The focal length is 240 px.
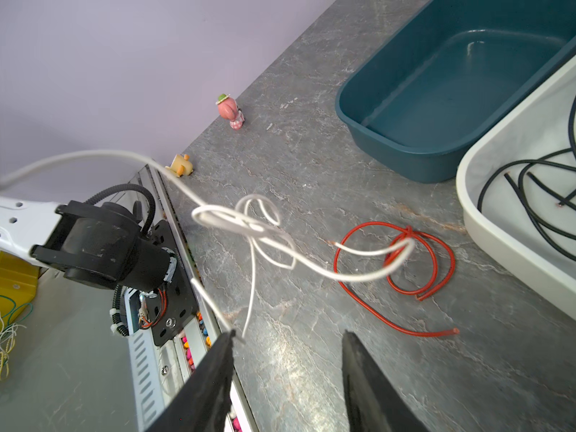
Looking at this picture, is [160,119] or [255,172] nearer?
[255,172]

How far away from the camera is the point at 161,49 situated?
47.2 cm

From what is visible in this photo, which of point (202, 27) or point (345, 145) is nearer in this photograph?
point (345, 145)

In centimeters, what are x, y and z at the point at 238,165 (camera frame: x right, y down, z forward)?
(-8.8, -8.5, 42.8)

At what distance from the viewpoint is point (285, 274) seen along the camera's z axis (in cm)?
29.2

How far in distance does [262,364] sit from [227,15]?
60.5cm

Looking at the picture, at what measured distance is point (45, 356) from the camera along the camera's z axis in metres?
0.42

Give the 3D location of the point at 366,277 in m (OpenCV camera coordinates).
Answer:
(0.073, 0.053, 0.230)

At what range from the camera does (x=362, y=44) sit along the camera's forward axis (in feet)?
1.40

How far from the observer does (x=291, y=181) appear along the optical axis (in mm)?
354

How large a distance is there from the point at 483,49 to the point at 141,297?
1.898ft

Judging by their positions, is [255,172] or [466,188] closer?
[466,188]

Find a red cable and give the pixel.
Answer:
(376, 224)

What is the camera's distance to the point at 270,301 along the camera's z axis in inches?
11.23

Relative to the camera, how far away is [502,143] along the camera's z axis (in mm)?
200

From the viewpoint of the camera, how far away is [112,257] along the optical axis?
270mm

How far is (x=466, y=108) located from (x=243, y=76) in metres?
0.48

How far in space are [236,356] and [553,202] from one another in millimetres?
330
